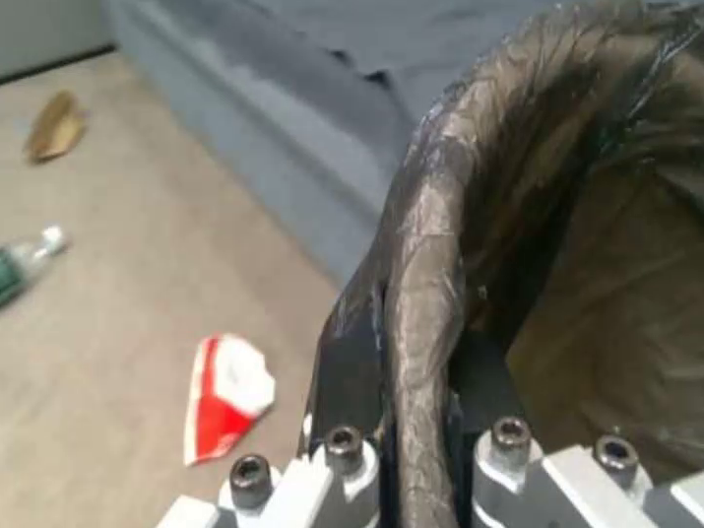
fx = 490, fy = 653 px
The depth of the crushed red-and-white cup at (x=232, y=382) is 0.631 metres.
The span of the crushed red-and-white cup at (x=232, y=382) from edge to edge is 0.107 metres.
